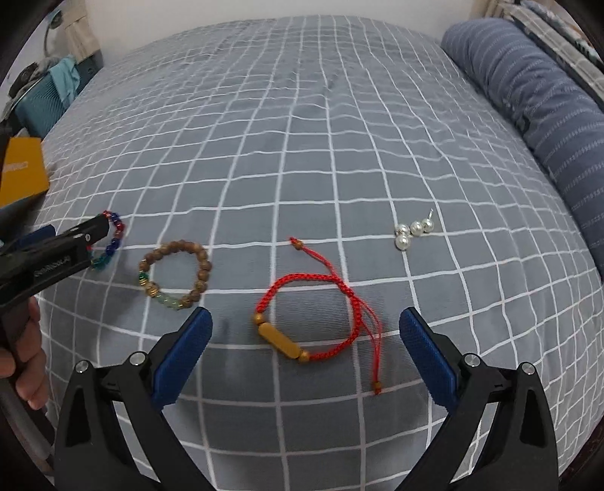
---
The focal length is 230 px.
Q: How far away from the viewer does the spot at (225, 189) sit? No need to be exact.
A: About 20 cm.
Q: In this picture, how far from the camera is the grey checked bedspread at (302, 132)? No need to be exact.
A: About 25 cm.
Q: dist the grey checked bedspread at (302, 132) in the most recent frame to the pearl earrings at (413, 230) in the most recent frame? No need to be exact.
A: About 17 cm.
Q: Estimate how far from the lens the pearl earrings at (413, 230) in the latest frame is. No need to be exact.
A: About 18 cm.
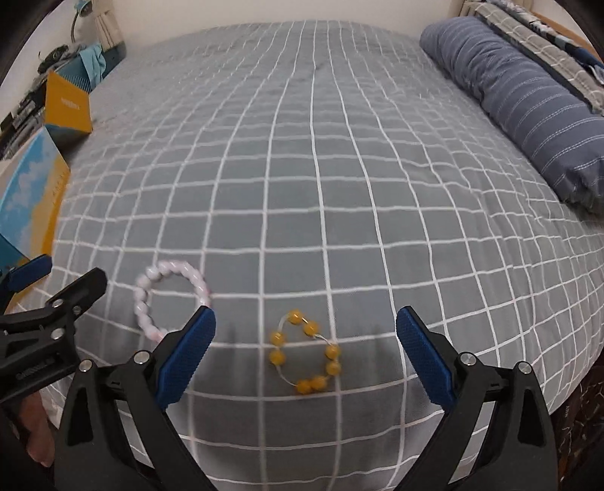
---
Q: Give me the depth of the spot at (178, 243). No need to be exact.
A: About 18 cm.
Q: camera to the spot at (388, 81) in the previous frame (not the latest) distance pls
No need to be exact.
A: About 36 cm.
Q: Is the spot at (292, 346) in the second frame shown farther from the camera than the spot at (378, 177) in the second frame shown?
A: No.
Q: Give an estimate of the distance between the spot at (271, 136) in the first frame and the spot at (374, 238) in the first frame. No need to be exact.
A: About 16 cm.
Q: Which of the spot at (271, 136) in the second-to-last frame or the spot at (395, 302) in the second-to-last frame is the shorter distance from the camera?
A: The spot at (395, 302) in the second-to-last frame.
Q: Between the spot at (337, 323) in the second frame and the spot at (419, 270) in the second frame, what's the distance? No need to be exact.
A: About 8 cm.
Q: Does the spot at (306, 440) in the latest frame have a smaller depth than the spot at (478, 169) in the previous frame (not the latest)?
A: Yes.
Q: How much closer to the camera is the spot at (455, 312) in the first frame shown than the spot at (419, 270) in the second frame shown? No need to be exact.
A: 4 cm.
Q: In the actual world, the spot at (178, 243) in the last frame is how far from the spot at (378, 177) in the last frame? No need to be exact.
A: About 20 cm.
